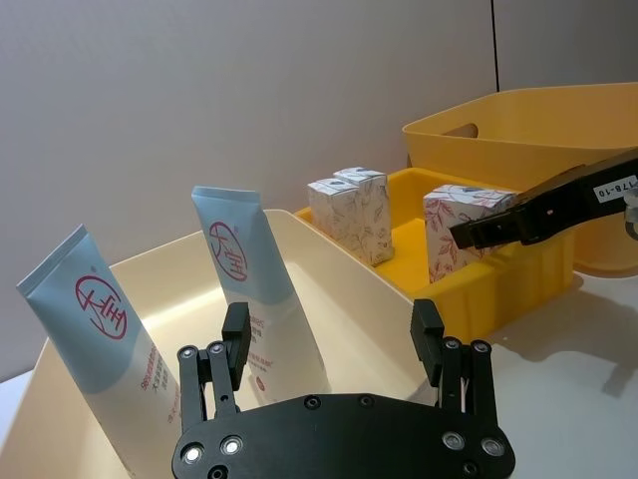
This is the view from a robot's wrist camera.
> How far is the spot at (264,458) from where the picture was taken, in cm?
approx. 10.6 centimetres
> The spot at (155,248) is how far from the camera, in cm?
approx. 44.6 centimetres
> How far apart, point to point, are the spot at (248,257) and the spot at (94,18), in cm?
approx. 31.7 centimetres
